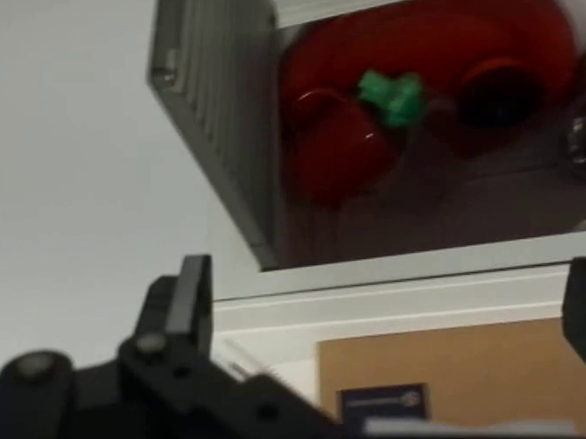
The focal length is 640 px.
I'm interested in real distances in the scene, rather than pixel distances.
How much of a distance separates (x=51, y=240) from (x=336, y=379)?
0.547 metres

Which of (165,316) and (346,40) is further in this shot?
(346,40)

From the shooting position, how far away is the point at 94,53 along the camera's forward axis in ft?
3.115

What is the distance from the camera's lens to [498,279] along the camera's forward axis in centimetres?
35.6

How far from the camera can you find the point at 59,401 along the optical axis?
0.099 metres

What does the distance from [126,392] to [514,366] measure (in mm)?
299

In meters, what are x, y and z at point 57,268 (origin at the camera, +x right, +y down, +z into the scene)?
(-0.293, 0.061, 0.792)

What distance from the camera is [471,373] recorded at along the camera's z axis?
369 mm

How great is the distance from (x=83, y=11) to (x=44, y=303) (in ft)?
1.594

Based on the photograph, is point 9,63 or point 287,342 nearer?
point 287,342

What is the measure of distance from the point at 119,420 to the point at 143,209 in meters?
0.700

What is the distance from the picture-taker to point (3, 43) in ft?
3.345

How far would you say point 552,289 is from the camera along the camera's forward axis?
0.352 meters

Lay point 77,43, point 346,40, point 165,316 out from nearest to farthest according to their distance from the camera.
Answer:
1. point 165,316
2. point 346,40
3. point 77,43

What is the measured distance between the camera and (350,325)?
375 millimetres

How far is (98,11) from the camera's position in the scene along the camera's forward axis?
3.245 feet

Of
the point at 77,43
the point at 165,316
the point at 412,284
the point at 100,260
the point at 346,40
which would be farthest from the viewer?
the point at 77,43

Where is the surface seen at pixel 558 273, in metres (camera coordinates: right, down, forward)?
(0.140, 0.029, 0.348)

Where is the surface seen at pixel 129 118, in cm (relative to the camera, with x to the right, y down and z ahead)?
(-22.3, -13.9, 86.8)

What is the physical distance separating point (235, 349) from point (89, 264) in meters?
0.436

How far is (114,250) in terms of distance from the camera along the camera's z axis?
2.560ft

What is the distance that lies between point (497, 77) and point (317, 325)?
0.942ft

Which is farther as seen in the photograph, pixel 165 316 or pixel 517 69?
pixel 517 69
